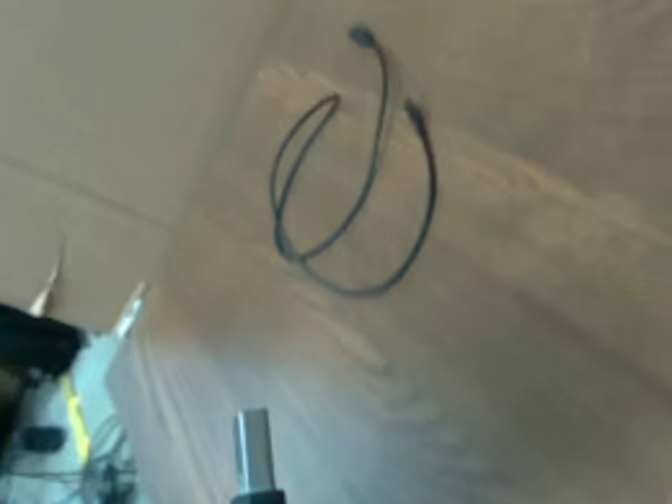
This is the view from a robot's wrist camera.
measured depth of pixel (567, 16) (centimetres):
55.5
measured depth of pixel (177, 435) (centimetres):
79.5
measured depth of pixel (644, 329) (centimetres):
42.3
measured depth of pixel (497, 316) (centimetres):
50.9
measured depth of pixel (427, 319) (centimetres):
56.1
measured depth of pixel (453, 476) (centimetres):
49.4
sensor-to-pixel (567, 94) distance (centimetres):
52.9
